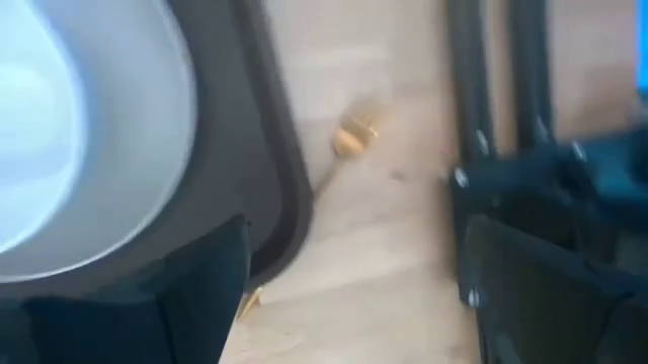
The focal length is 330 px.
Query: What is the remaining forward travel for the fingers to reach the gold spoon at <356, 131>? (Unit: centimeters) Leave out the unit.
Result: 15.2
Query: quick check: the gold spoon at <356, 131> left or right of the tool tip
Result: right
